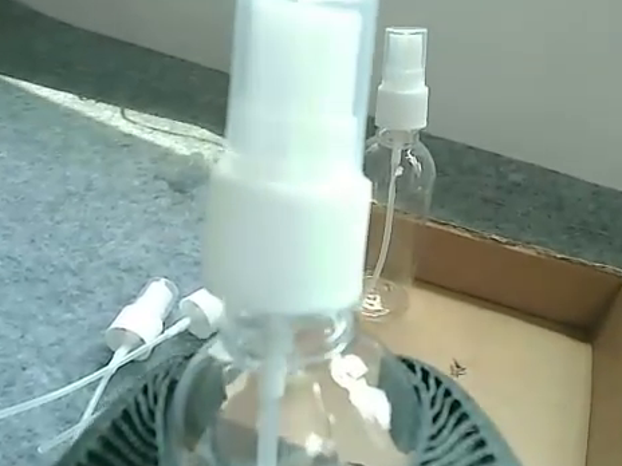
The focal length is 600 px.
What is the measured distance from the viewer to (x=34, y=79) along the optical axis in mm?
536

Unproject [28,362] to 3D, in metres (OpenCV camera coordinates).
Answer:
(-0.133, 0.061, 0.287)

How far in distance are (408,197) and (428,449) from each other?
19.2 centimetres

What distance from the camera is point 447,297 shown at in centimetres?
33.4

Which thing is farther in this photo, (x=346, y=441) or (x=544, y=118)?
(x=544, y=118)

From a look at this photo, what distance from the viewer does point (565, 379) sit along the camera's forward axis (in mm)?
292

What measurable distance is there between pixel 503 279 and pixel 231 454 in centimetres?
25.6

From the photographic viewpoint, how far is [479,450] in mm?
89

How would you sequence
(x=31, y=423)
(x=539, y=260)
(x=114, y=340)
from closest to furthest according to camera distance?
(x=31, y=423) < (x=114, y=340) < (x=539, y=260)

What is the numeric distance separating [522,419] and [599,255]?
0.154 m

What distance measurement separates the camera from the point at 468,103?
469mm

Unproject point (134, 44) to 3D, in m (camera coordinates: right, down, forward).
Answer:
(-0.175, -0.187, 0.610)

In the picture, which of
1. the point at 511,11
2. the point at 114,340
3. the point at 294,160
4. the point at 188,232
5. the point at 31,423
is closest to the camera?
the point at 294,160

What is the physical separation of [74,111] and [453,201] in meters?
0.308

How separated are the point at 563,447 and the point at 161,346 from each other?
192mm

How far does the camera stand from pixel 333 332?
96 mm

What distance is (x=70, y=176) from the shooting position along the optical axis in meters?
0.419

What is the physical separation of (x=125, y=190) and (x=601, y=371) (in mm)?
303

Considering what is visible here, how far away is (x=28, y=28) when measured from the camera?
0.627 metres

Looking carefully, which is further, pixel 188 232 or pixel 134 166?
pixel 134 166

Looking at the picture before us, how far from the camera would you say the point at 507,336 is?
31.3cm

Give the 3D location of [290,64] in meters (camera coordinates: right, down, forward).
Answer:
(-0.003, -0.022, 0.080)
